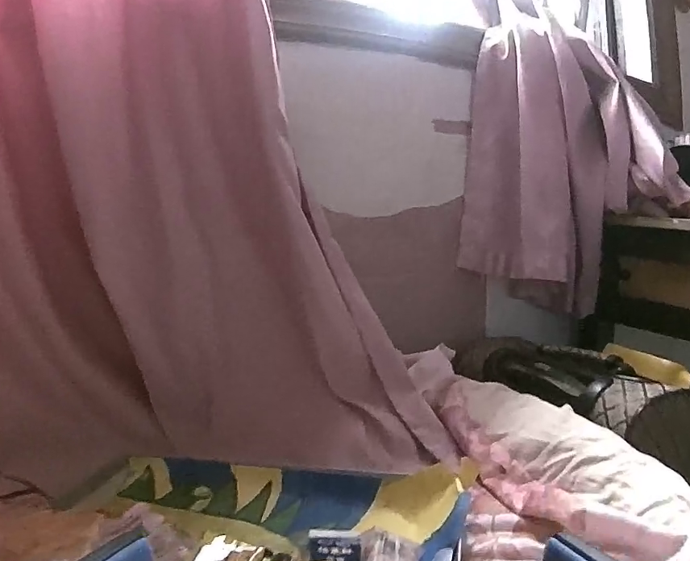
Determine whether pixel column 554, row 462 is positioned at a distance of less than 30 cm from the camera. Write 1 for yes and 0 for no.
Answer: 0
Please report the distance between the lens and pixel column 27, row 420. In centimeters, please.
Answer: Around 59.5 cm
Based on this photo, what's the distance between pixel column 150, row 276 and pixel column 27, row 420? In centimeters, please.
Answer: Around 21.6 cm
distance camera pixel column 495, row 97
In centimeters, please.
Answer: Around 89.8 cm
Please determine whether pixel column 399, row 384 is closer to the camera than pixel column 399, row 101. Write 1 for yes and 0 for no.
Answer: 1
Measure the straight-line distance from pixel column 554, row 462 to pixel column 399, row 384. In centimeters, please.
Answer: Around 22.8 cm
